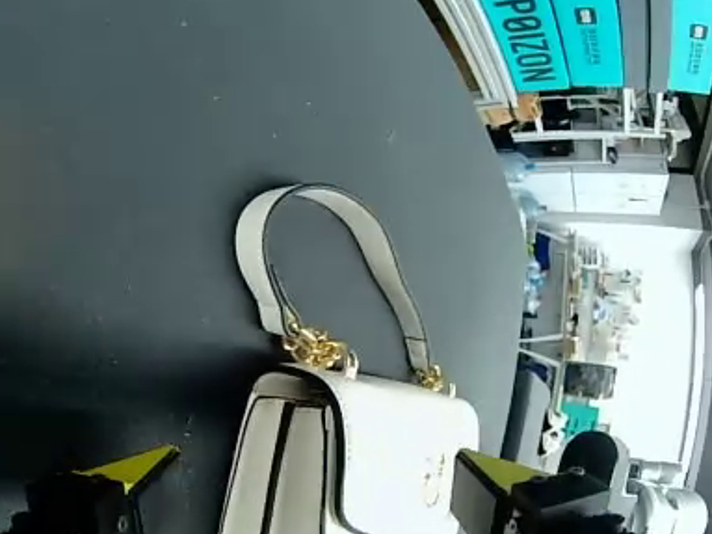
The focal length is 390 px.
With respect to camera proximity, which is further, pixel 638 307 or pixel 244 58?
pixel 638 307

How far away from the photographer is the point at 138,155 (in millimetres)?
118

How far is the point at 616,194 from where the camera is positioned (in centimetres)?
391.5

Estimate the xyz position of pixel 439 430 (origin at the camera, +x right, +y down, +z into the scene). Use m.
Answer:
(0.050, 0.092, 0.208)

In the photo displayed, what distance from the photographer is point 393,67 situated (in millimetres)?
284

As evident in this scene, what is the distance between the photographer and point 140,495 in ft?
0.234

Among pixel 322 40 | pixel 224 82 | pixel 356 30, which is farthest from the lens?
pixel 356 30

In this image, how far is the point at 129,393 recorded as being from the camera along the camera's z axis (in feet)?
0.368

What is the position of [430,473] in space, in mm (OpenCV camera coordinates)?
(43, 110, 190)

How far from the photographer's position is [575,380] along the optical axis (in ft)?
14.184

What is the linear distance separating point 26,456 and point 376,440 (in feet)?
0.416

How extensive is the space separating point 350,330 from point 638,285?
234.11 inches

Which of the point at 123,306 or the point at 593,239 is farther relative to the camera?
the point at 593,239

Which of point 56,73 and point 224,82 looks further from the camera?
point 224,82

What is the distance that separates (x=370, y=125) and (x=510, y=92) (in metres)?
0.835

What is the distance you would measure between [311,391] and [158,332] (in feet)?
0.191

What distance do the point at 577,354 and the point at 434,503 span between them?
17.703 feet

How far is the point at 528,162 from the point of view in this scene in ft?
12.510

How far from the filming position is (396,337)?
27.6 cm

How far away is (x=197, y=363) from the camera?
0.138 metres

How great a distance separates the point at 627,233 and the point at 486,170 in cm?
515.2

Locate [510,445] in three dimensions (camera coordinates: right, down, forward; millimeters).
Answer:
(465, 501, 1004)

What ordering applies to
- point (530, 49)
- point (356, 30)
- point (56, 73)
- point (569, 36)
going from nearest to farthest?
point (56, 73), point (356, 30), point (569, 36), point (530, 49)
